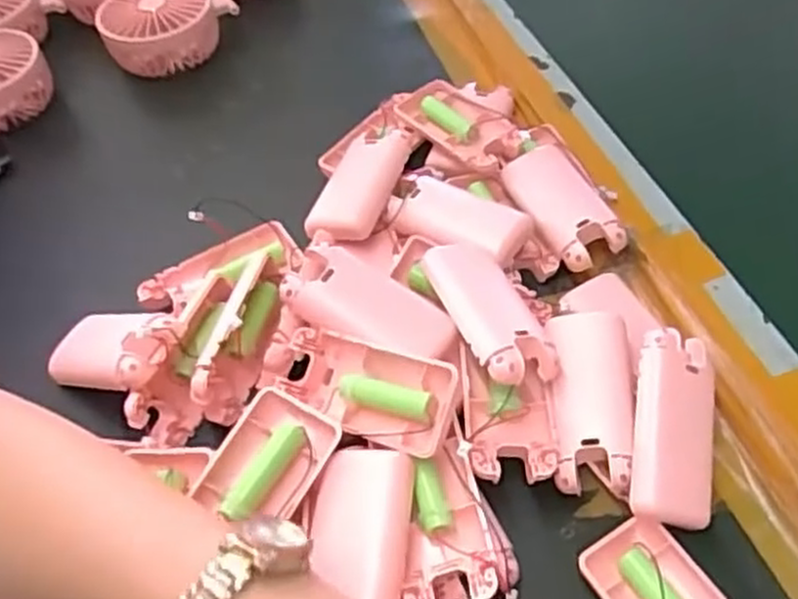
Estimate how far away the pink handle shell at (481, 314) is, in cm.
41.6
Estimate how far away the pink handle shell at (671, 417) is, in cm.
38.4
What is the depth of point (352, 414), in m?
0.382
